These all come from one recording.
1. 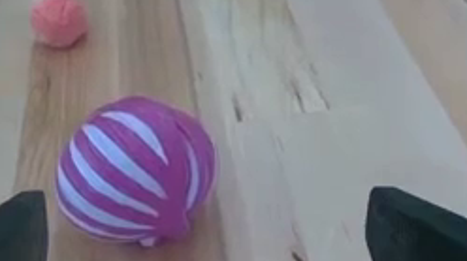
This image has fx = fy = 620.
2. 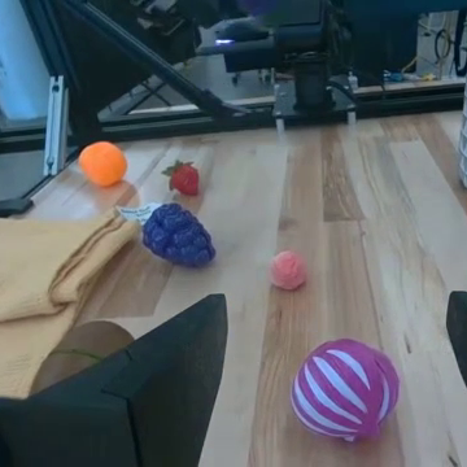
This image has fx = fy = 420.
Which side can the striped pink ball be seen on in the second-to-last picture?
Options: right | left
left
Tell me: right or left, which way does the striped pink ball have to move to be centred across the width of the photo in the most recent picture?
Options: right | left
left
